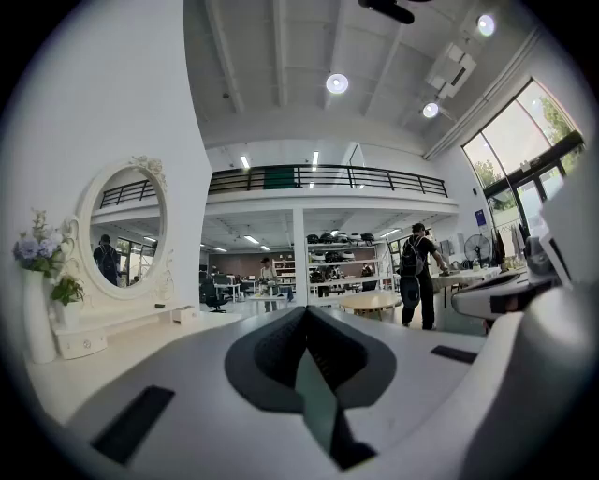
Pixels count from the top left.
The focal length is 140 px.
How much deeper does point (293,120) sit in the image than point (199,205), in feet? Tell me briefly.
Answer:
Approximately 8 ft.
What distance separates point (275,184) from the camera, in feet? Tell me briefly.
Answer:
Looks like 11 ft.
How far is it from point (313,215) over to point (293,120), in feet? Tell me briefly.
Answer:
Roughly 10 ft.
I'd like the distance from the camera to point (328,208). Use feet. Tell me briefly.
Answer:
Approximately 10 ft.
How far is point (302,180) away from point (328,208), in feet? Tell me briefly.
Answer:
That's roughly 3 ft.
